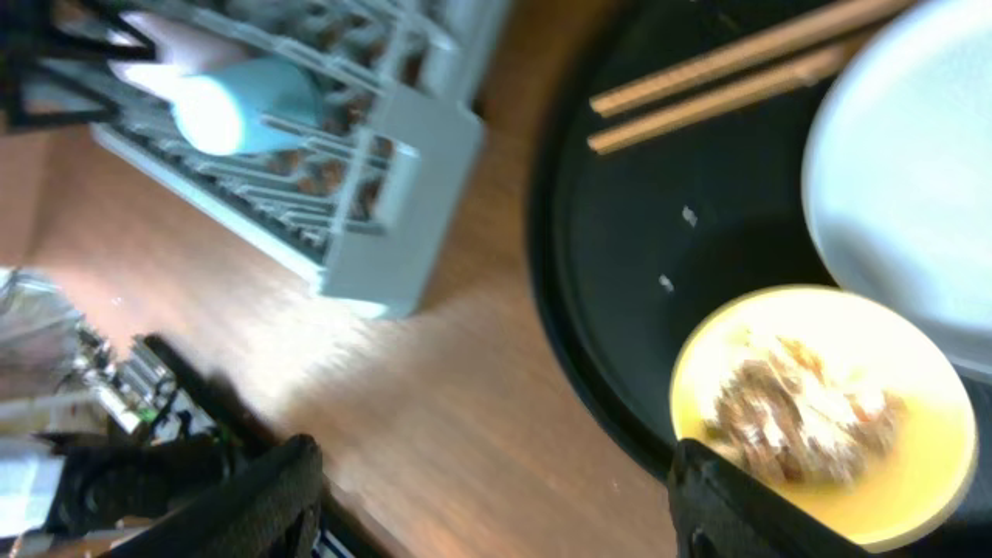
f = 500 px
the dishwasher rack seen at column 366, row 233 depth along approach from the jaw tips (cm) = 24
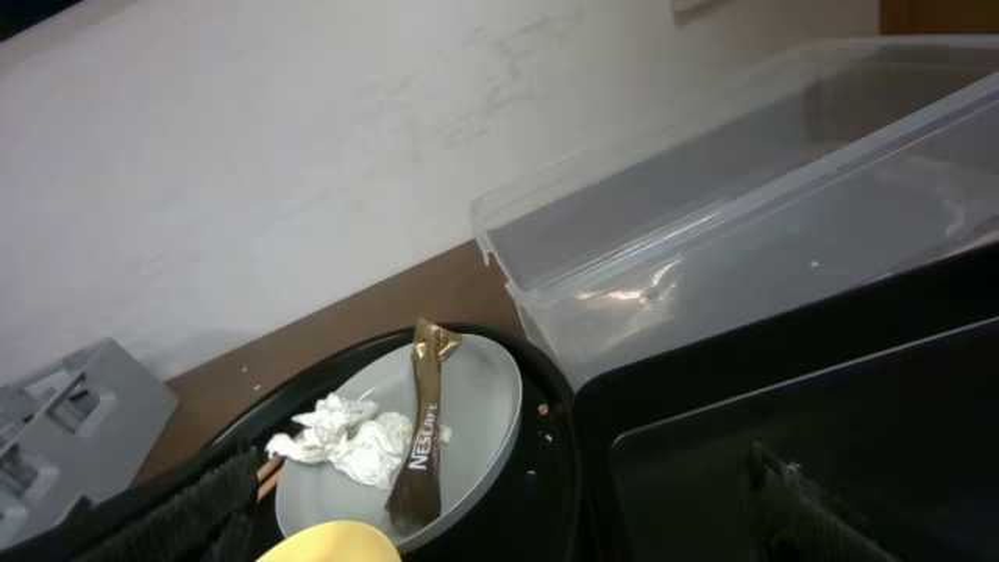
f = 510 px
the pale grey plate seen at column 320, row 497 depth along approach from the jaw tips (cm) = 18
